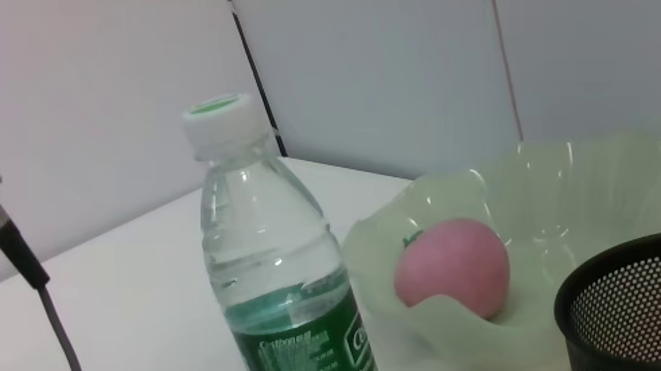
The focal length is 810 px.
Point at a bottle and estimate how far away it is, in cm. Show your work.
Position in the image: (280, 282)
Edges: (218, 302), (341, 261)
Size in the image = √((341 − 218)² + (302 − 261)²) = 130 px
Real size ≈ 5.7 cm
Distance = focal length × real size ÷ size in the image = 810 × 5.7 ÷ 130 = 35.5 cm
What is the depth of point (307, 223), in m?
0.352
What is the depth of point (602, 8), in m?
0.476
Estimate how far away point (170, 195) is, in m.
0.857
